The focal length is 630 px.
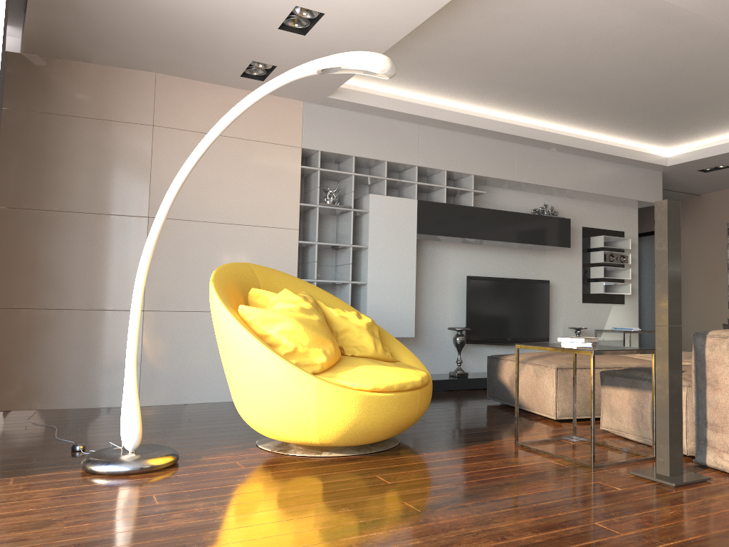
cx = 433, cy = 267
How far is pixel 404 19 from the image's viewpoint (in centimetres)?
381

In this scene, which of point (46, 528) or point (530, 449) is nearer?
point (46, 528)

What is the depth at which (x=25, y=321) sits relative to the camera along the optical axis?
14.3 feet

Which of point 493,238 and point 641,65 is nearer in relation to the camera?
point 641,65

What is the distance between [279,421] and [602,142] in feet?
17.4

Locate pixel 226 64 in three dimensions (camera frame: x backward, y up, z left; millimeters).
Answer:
(-4566, 1478, 1510)

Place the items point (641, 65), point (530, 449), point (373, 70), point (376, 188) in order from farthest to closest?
point (376, 188) → point (641, 65) → point (530, 449) → point (373, 70)

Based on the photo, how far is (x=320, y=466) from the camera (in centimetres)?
292

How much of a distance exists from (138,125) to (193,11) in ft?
4.26

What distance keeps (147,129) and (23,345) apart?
69.0 inches

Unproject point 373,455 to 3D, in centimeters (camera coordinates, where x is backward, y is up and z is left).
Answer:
(-317, -95, 31)

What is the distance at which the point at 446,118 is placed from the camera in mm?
5814

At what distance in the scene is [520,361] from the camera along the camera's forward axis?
467 cm

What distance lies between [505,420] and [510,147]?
10.4 feet

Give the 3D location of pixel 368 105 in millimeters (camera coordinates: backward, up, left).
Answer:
(-5411, 1401, 560)

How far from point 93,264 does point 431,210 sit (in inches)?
113

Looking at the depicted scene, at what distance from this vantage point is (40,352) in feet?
14.3

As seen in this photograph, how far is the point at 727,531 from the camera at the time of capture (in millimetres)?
2146

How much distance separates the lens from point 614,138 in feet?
22.8

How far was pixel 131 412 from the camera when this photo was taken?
9.45 feet

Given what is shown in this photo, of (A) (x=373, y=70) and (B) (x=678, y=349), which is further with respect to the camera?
(B) (x=678, y=349)

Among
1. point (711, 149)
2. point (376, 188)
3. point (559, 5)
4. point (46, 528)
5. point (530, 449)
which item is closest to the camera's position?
point (46, 528)

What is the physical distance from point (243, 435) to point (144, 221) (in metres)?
1.98
